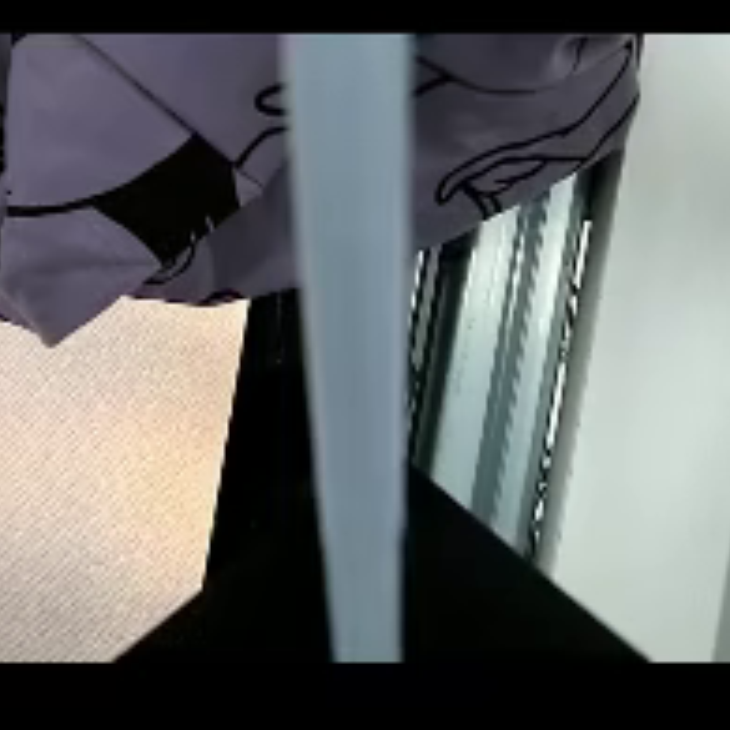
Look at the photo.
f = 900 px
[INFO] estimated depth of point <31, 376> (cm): 27.2
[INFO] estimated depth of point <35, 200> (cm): 21.0
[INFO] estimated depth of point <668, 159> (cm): 29.1
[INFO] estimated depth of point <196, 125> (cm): 20.6
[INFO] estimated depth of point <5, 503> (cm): 27.3
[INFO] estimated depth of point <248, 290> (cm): 26.8
